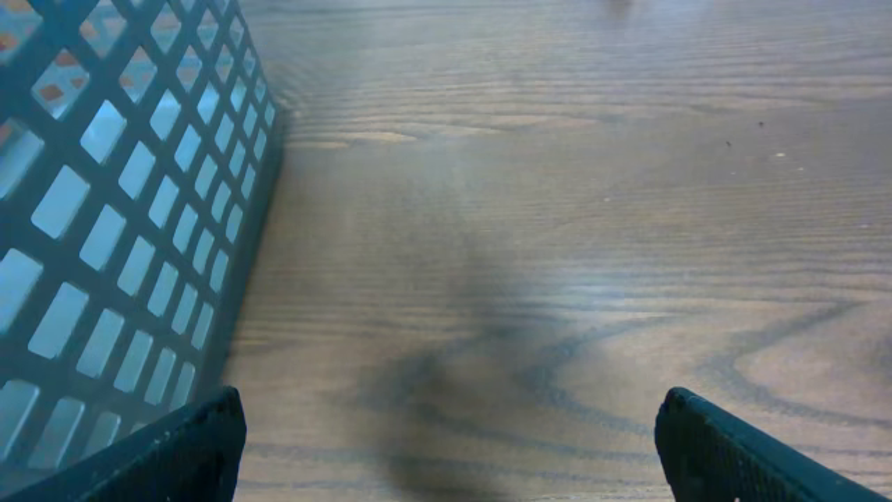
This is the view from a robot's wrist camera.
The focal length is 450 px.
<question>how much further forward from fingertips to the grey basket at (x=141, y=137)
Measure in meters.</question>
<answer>about 0.134 m</answer>
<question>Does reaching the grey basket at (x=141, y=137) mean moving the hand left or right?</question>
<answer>left</answer>
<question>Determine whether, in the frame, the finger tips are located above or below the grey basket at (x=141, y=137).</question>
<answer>below</answer>
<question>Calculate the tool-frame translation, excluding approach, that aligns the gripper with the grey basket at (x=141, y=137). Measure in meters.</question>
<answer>left 0.140 m, then up 0.030 m</answer>
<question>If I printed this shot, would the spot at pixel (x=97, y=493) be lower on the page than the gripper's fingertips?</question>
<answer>yes</answer>
